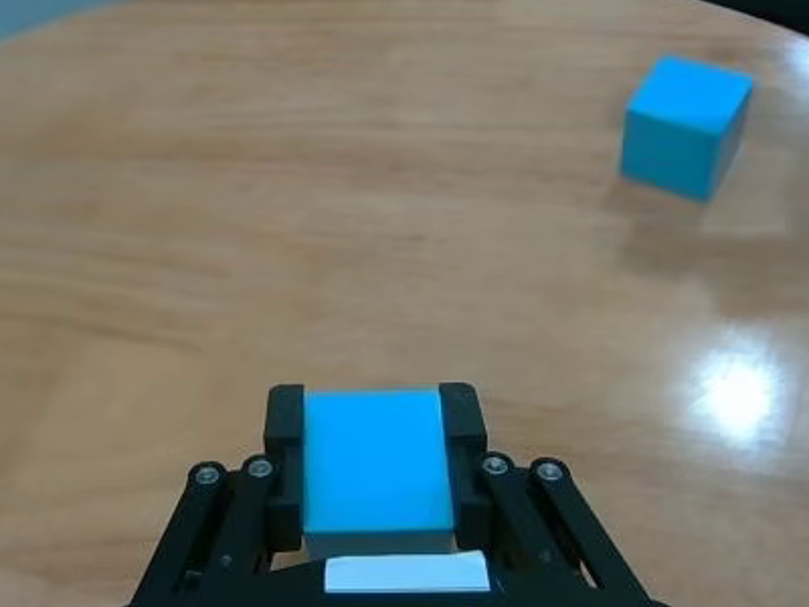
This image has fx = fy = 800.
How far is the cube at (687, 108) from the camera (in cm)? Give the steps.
Actual size ≈ 4.1 cm
Edge pixels: (665, 186), (700, 63)
Apparent size = √((700 - 665)² + (186 - 63)²) = 128 px
Depth = focal length · actual size / apparent size = 800 · 4.1 / 128 = 25.6 cm
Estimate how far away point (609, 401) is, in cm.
21.7
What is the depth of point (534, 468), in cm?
14.9
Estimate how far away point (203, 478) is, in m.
0.15
